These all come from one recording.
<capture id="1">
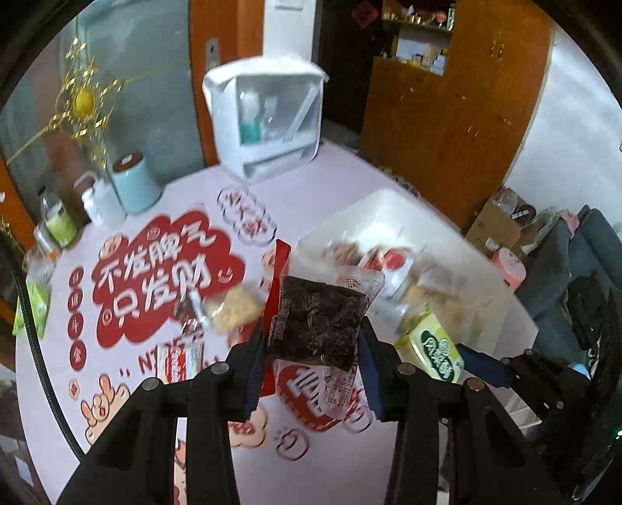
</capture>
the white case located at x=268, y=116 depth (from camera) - 47.0 cm
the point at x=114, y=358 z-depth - 27.3 cm
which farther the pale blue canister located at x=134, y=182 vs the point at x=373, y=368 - the pale blue canister located at x=134, y=182
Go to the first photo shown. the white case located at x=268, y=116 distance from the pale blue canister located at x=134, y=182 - 35.2 cm
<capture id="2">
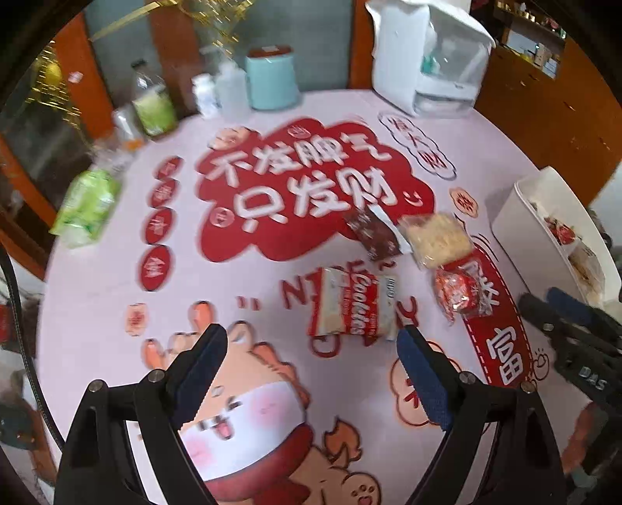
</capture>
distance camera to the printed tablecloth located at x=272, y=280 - 24.1 cm
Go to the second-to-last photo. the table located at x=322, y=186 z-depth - 57.2 cm
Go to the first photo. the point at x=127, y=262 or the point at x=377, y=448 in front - the point at x=377, y=448
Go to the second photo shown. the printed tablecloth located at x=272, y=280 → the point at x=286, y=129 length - 29.0 cm
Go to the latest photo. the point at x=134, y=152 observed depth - 37.6 cm
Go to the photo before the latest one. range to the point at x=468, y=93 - 104.0 cm
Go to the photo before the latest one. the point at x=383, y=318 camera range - 29.7 cm
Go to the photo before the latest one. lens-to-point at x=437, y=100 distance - 127.6 cm
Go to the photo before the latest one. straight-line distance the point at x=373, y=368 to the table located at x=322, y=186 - 54.1 cm
